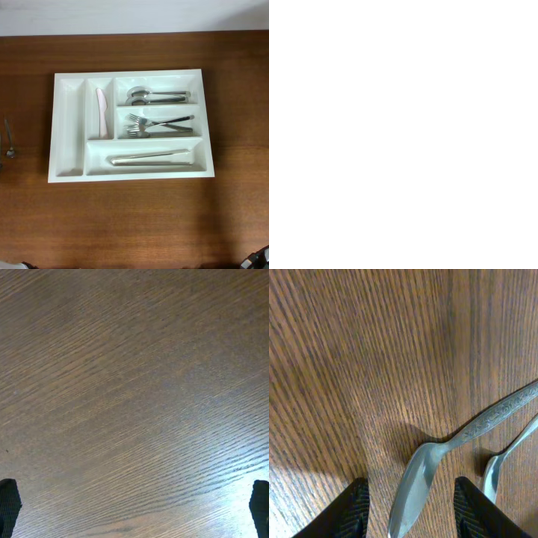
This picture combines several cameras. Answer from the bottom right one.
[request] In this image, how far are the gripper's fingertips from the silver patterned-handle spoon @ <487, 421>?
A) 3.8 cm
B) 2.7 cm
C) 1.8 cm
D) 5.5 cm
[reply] D
